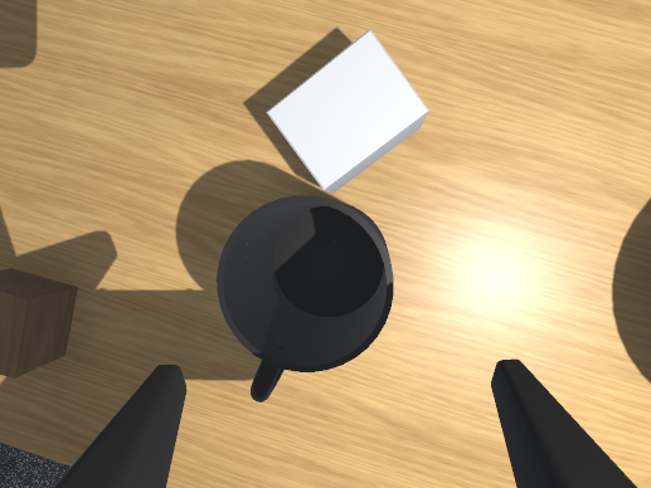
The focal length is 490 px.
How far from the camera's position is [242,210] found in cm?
32.6

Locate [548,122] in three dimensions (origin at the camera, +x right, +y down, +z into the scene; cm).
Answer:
(13.6, -7.4, 30.2)

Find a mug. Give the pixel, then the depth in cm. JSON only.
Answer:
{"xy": [304, 286], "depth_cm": 32.0}

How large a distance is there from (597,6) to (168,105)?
270 millimetres

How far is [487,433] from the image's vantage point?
0.317 meters

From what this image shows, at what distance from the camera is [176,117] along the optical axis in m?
0.326

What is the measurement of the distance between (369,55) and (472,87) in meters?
0.083

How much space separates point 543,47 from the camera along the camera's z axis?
299 mm

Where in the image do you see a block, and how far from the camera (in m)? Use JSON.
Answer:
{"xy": [349, 113], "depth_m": 0.260}

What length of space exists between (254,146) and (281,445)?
20.3 centimetres

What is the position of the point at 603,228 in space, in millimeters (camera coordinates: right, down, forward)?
(171, -9, 302)

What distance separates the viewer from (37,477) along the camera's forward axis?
1305mm

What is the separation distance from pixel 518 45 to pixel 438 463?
271 mm

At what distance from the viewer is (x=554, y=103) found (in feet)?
0.986

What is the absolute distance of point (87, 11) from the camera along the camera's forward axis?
329 mm

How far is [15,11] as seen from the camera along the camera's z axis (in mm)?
334
